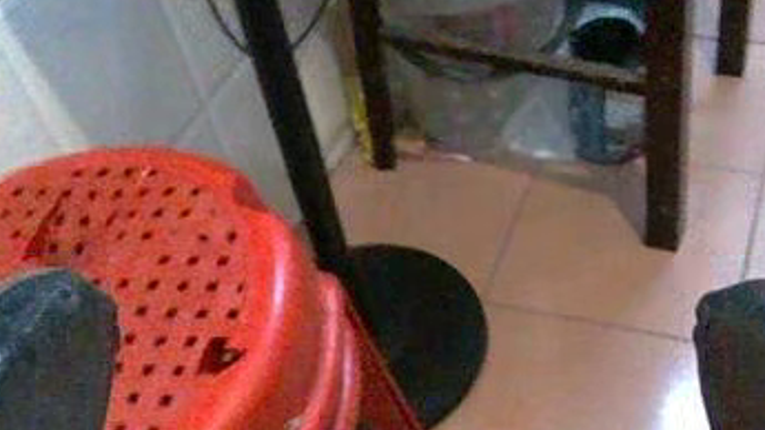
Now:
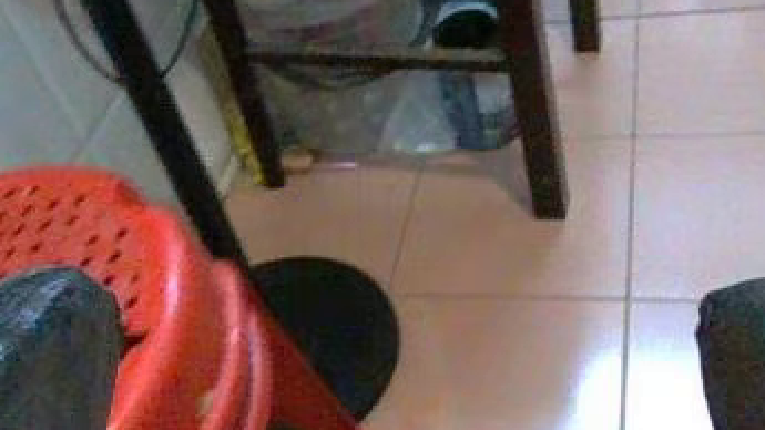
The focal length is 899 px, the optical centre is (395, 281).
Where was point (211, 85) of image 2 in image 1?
[337, 55]
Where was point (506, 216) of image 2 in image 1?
[616, 237]
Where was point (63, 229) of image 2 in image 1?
[176, 220]
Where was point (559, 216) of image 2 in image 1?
[672, 246]
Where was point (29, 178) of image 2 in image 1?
[150, 157]
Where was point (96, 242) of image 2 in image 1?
[206, 241]
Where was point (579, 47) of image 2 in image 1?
[722, 70]
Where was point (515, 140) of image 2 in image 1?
[638, 159]
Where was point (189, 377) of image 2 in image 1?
[280, 399]
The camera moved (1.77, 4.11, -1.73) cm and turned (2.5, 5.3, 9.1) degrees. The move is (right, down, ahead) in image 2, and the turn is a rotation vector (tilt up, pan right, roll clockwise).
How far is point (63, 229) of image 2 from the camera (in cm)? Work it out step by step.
In image 1: (176, 220)
Lens distortion: small
Corrected for the turn = (176, 220) rotated by (-2.5, -5.3, -9.1) degrees = (82, 301)
Parallax in y = 301 − 229 = 72 px
Pixels from centre = 301 − 281 = 20 px
Depth = (focal length × move down − pixels from centre × move ahead) ÷ parallax = (899 × 4.11 − 20 × (-1.73)) ÷ 72 = (3694.89 − (-34.6)) ÷ 72 = 3729.49 ÷ 72 = 51.8 cm
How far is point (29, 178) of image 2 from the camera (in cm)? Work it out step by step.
In image 1: (150, 157)
Lens distortion: small
Corrected for the turn = (150, 157) rotated by (-2.5, -5.3, -9.1) degrees = (46, 241)
Parallax in y = 241 − 178 = 63 px
Pixels from centre = 241 − 281 = -40 px
Depth = (focal length × move down − pixels from centre × move ahead) ÷ parallax = (899 × 4.11 − (-40) × (-1.73)) ÷ 63 = (3694.89 − 69.2) ÷ 63 = 3625.69 ÷ 63 = 57.6 cm
